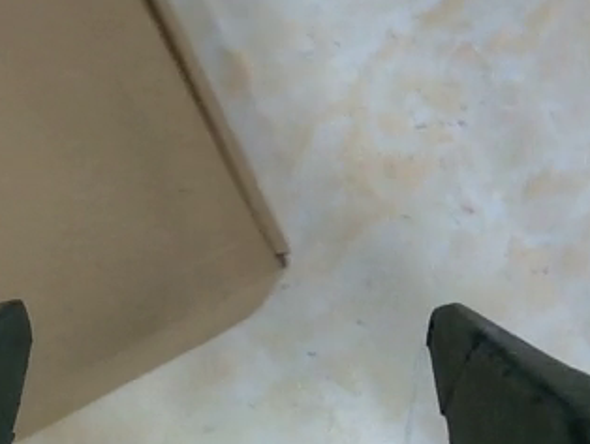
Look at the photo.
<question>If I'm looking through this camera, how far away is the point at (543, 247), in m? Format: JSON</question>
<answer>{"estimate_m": 0.340}</answer>
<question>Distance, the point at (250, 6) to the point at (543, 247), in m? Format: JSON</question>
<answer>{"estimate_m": 0.169}</answer>
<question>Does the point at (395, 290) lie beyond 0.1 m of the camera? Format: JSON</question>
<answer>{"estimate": true}</answer>
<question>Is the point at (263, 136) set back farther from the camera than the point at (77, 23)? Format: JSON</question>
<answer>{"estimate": true}</answer>
